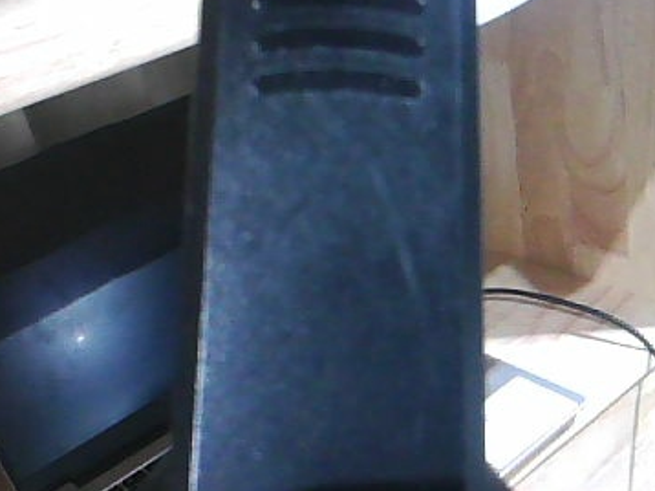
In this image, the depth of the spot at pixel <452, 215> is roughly 9.2 cm.
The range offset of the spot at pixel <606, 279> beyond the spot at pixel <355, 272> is 65.6 cm.
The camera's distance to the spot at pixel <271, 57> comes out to 9.5 cm.
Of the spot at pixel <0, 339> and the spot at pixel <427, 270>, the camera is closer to the spot at pixel <427, 270>.
